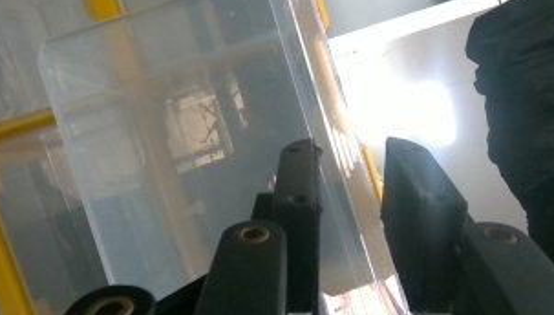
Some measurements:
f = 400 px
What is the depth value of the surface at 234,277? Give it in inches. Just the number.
2.4
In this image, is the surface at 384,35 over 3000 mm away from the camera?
No.
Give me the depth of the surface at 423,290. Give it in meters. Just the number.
0.075
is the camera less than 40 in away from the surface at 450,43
No.
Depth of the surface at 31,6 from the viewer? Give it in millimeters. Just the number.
216
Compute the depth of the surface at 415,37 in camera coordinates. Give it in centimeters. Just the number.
206.5
